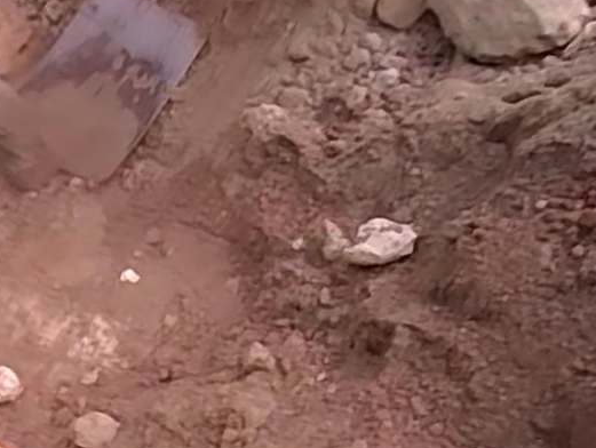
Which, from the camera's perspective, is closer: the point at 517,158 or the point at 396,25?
the point at 517,158

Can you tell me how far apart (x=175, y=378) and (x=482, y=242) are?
30.3cm

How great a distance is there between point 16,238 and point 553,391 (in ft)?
1.93

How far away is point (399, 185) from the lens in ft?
2.53

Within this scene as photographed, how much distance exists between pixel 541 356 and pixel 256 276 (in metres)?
0.30

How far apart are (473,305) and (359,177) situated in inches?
8.34

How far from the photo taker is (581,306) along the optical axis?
1.847 feet

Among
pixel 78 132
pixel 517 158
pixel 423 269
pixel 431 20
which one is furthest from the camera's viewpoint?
pixel 78 132

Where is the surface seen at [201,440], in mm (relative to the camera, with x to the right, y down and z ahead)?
(-72, 162, 657)

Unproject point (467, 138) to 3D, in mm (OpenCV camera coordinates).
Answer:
(140, -70, 731)

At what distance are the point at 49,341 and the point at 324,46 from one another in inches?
15.40

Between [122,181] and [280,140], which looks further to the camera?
[122,181]

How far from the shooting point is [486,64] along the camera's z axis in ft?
2.70

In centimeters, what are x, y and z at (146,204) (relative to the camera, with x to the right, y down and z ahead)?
(-16.0, -2.1, 92.9)

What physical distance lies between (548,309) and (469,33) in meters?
0.35

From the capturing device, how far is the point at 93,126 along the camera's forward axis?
0.99 meters

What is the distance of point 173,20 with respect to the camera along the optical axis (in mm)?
1005

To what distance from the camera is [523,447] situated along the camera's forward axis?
1.882 ft

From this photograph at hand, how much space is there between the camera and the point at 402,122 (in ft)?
2.55

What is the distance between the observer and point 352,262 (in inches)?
29.16

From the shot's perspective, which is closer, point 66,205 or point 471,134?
point 471,134

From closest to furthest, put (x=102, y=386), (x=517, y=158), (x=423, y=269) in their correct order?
(x=517, y=158), (x=423, y=269), (x=102, y=386)

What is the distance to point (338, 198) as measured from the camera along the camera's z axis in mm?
806
